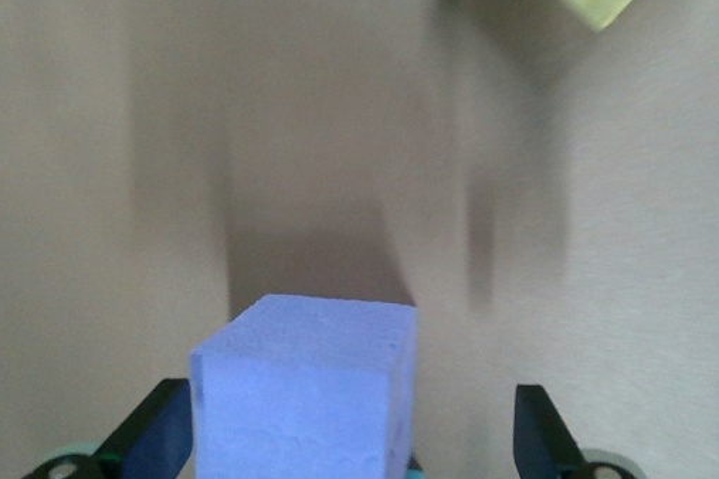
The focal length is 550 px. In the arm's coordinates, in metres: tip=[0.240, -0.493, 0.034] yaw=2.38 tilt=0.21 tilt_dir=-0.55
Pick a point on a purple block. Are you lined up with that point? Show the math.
Purple block: at (304, 381)
Where the gripper would land: (354, 412)
Gap right in the image ≈ -0.008 m
Gap up in the image ≈ 0.017 m
Image right, in the arm's axes = (cos(yaw), sin(yaw)) = (cos(2.38), sin(2.38)) = (-0.724, 0.690)
Image up, in the arm's axes = (-sin(yaw), cos(yaw)) = (-0.690, -0.724)
Move = gap right * image right + gap up * image up = -0.008 * (-0.724, 0.690) + 0.017 * (-0.690, -0.724) = (-0.006, -0.018) m
Target = tip + move = (0.240, -0.493) + (-0.006, -0.018) = (0.234, -0.511) m
Length of the move = sqrt((-0.006)^2 + (-0.018)^2) = 0.019 m
Lined up (within 0.02 m)? 0.019 < 0.02, so yes
